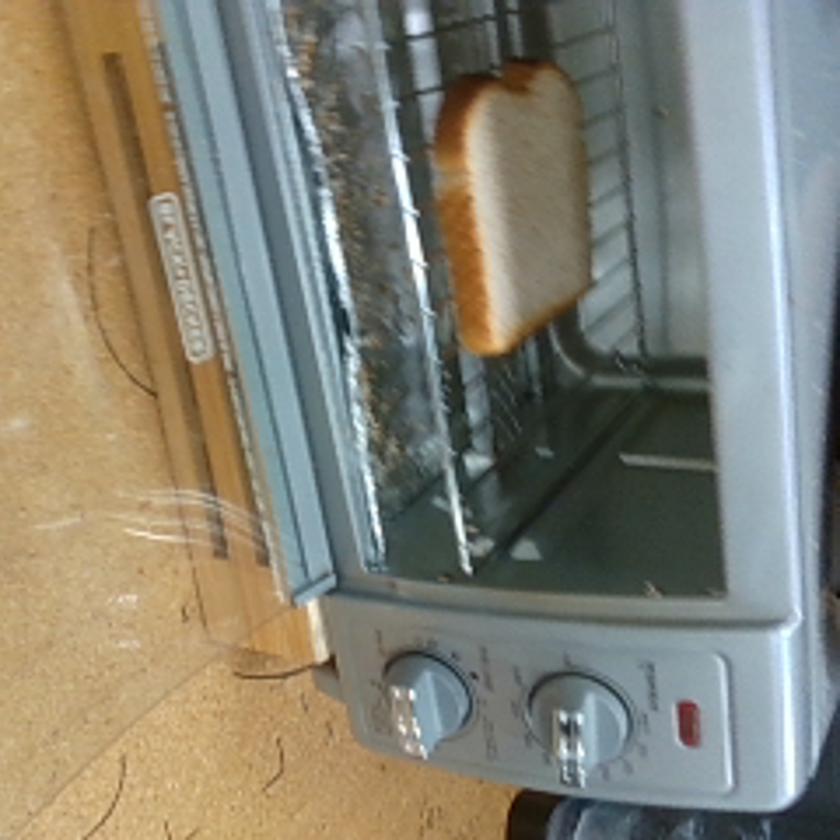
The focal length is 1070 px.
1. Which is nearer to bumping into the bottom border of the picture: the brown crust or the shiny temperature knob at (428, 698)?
The shiny temperature knob
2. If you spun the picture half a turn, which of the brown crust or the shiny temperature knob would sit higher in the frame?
The shiny temperature knob
